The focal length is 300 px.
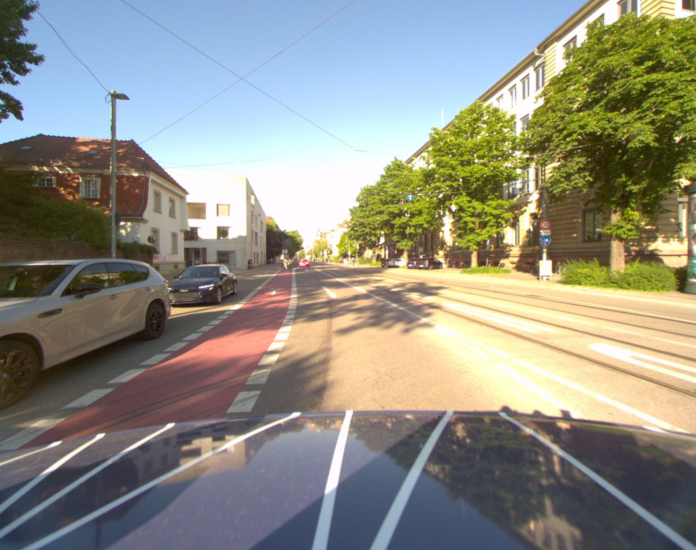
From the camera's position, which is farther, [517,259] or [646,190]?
[517,259]

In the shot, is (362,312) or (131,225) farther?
(131,225)

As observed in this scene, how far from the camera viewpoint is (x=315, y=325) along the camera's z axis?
7685mm

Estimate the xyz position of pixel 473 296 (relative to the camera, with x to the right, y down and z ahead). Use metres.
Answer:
(5.18, 0.86, 12.34)

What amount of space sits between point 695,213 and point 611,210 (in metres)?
2.89

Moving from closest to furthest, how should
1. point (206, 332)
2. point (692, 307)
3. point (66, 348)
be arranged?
point (66, 348), point (206, 332), point (692, 307)

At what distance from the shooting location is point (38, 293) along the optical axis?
4.97 meters

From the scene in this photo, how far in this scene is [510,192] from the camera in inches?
1158

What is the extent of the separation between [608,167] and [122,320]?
19.8m

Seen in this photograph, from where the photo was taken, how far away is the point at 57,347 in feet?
13.1

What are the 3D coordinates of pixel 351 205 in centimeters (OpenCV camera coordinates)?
(68, -1383, 5882)

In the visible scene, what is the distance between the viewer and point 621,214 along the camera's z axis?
556 inches

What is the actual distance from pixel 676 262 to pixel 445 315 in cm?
1869

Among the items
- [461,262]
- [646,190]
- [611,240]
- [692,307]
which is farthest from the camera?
[461,262]

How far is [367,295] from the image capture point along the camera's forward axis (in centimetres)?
1302

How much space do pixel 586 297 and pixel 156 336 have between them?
587 inches

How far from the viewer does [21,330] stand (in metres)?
3.53

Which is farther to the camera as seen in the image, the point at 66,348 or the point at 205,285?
the point at 205,285

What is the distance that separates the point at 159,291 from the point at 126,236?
1860cm

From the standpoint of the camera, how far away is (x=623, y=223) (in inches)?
539

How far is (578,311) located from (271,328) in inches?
350

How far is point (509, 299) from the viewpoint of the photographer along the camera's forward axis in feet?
37.5

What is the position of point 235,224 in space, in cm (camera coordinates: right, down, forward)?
(-1660, -753, 4368)
